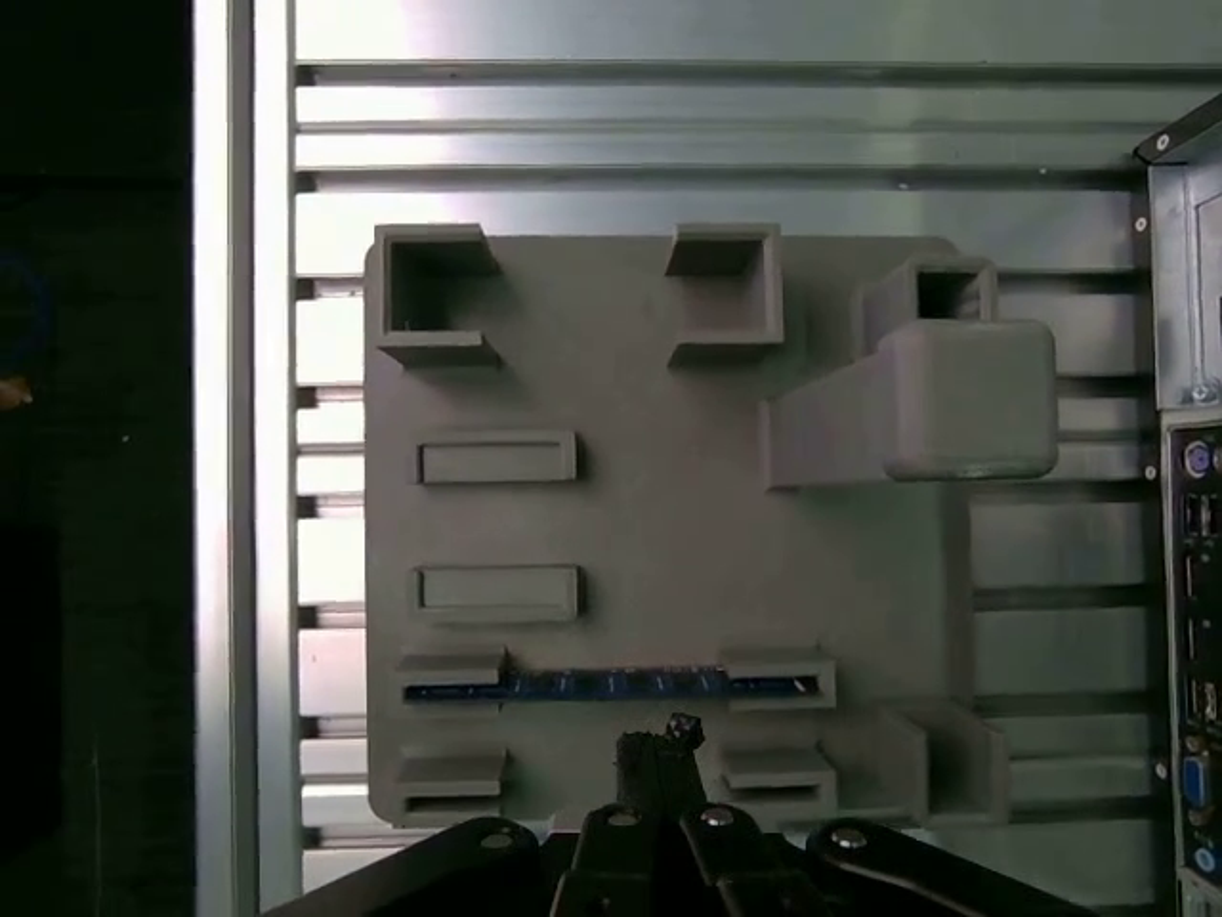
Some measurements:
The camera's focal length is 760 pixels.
Question: With the gripper opened to 300 mm, will the grey parts tray at column 617, row 425 fit between the fingers?
Answer: Yes

Question: please estimate depth for the grey parts tray at column 617, row 425
Use millimetres. No need to be exact. Number only.
Answer: 270

